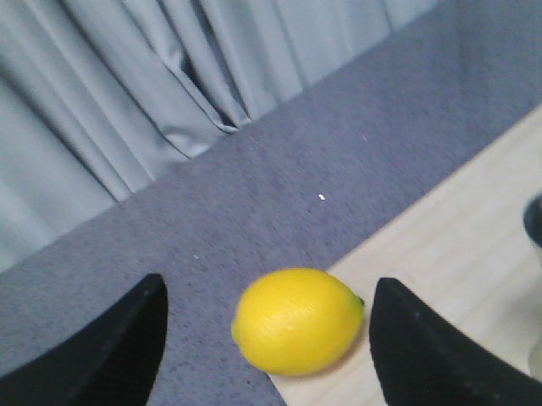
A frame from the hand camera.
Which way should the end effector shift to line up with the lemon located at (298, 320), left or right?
Right for the lemon located at (298, 320).
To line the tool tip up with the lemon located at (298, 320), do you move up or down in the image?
Move the hand down.
